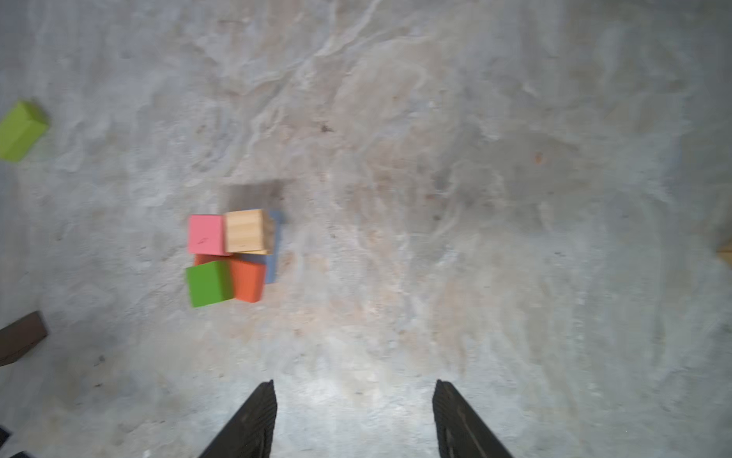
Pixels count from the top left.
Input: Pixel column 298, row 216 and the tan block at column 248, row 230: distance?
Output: ~5.2 centimeters
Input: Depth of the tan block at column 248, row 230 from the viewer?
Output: It's 19.7 centimeters away.
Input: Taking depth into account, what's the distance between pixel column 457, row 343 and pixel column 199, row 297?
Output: Roughly 21.0 centimeters in a straight line.
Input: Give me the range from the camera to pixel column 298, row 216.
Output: 23.9 centimeters.
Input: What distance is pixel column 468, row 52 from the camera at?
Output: Maybe 23.0 centimeters.
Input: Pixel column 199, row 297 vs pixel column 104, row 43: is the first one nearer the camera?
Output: yep
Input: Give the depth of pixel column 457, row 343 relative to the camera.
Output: That's 21.3 centimeters.
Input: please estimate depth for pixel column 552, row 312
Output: About 20.6 centimeters from the camera.
